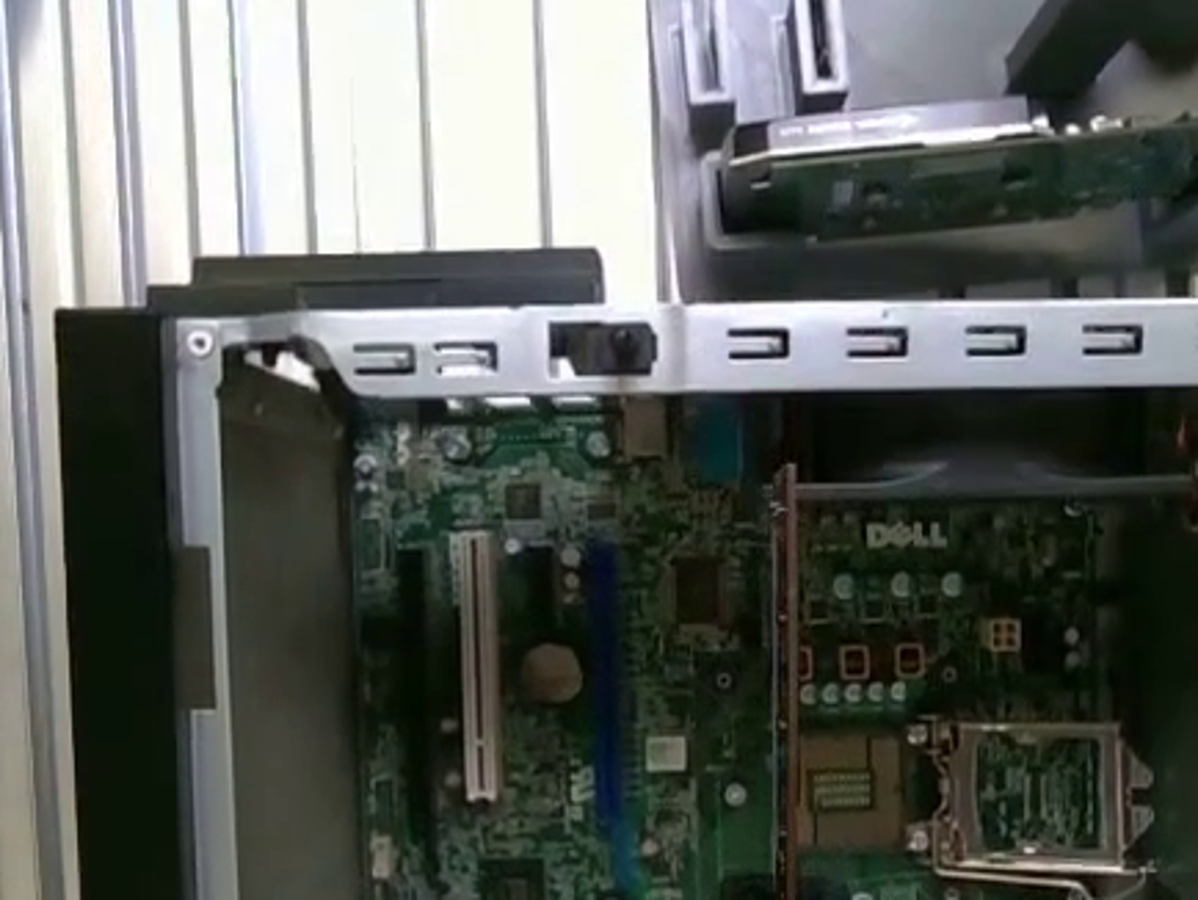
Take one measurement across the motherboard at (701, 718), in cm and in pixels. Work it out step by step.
Physical span ≈ 24.6 cm
Edge pixels: (359, 723), (1104, 714)
Span in pixels = √((1104 - 359)² + (723 - 714)²) = 745 px
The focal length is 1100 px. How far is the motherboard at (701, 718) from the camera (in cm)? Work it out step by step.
Depth = focal length · physical span / span in pixels = 1100 · 24.6 / 745 = 36.3 cm
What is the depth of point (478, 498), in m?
0.358
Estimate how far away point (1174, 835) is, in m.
0.325
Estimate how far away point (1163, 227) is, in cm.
36.2
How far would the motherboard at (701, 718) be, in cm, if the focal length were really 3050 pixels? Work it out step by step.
Depth = focal length · physical span / span in pixels = 3050 · 24.6 / 745 = 100.7 cm
